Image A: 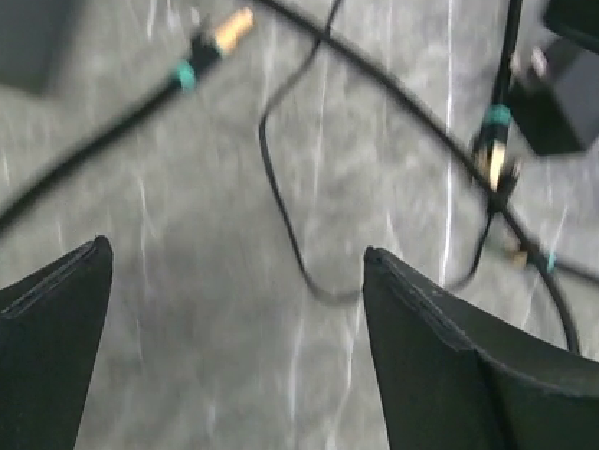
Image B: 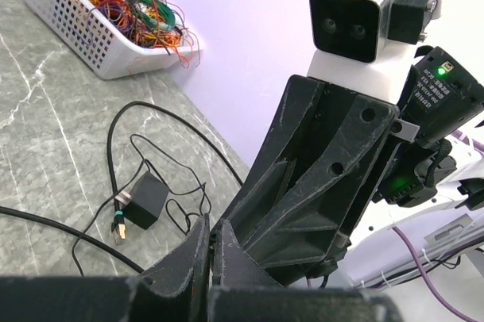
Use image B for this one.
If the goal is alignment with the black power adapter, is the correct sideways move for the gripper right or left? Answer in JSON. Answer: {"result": "left"}
